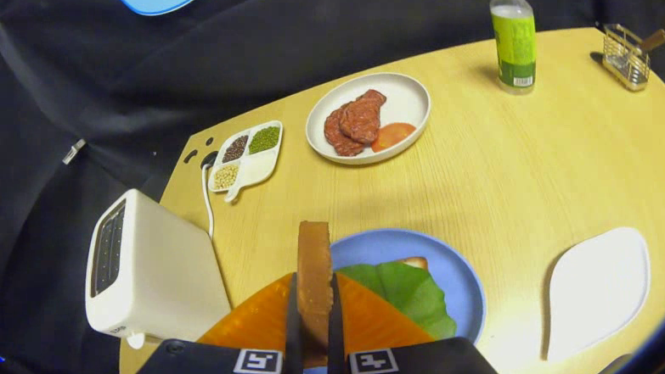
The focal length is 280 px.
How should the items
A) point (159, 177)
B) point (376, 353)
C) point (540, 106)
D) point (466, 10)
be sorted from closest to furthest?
point (376, 353) → point (540, 106) → point (466, 10) → point (159, 177)

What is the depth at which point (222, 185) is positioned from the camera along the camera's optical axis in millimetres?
473

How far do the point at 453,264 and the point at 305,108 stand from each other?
434 millimetres

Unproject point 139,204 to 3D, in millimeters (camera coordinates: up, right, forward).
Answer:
(-30, -241, 289)

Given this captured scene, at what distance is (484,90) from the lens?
36.8cm

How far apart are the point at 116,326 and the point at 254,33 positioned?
24.43 inches

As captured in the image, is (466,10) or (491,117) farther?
(466,10)

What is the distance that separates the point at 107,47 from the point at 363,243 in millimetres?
800

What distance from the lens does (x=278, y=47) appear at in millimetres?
518

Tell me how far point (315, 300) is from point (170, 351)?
2.68 inches

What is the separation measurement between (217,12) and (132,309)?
1.986 feet

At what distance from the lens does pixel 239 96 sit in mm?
638

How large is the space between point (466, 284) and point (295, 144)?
0.370 meters

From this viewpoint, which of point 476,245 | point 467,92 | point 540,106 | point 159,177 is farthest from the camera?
point 159,177

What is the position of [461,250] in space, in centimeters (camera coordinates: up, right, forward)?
(-7.6, 13.2, 25.8)

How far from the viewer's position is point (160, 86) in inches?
23.35

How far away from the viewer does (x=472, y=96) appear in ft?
1.220

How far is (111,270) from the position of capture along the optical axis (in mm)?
212

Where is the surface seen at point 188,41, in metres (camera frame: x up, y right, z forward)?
(0.375, -0.328, 0.489)

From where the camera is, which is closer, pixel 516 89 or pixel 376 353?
pixel 376 353

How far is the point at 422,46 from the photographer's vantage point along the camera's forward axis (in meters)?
0.501

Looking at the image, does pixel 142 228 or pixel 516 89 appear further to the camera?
pixel 516 89

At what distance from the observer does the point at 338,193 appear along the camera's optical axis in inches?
14.63
